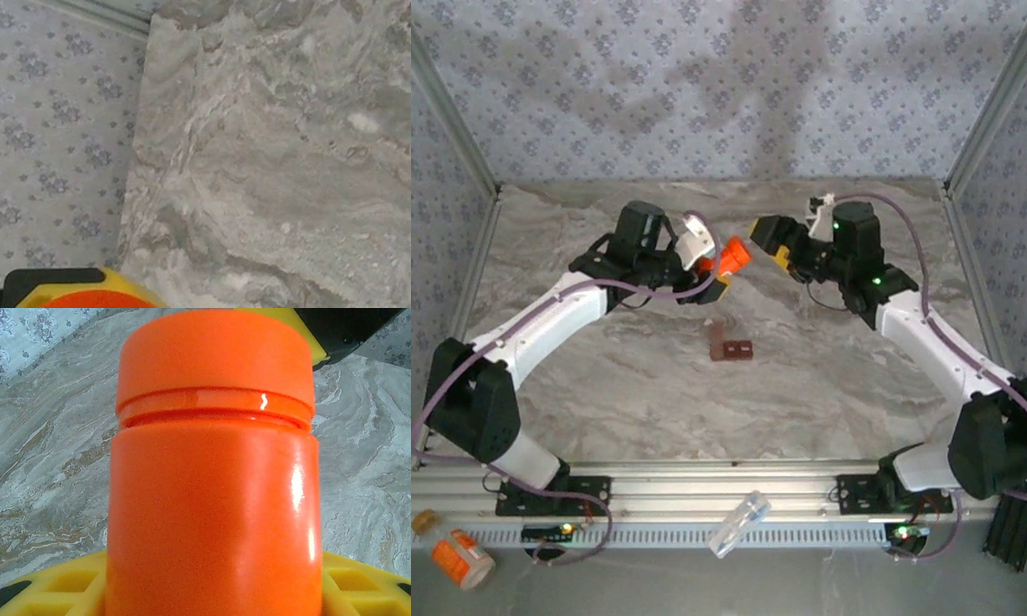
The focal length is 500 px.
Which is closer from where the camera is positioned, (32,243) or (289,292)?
(289,292)

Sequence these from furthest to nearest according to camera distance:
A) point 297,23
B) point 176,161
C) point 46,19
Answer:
point 46,19
point 176,161
point 297,23

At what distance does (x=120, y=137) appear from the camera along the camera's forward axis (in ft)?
2.743

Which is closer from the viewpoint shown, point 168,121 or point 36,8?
point 168,121

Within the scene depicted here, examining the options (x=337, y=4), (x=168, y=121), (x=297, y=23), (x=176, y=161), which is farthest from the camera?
(x=168, y=121)

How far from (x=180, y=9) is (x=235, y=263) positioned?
403mm

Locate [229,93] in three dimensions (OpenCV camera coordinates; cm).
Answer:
(2.6, -6.9, 57.8)

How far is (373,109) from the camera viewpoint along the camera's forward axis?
15.84 inches

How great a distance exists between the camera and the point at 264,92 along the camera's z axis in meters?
0.525

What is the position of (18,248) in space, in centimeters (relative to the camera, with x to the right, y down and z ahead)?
(-27.9, 14.1, 72.4)

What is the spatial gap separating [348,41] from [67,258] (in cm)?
53.3

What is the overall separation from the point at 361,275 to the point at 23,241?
0.526 meters

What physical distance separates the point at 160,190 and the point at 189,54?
187 mm

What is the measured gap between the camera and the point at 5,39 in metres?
0.748

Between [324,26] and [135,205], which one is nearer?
[324,26]

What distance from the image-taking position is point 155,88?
0.747m

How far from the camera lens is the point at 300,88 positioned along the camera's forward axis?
479 mm

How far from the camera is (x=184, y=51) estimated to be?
0.695 metres

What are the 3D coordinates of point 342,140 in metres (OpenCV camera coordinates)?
(0.111, -0.011, 0.422)

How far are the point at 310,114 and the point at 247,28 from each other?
0.540ft

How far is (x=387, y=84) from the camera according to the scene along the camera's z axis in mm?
396

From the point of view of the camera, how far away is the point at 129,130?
2.779ft

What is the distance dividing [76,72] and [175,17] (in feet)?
0.619
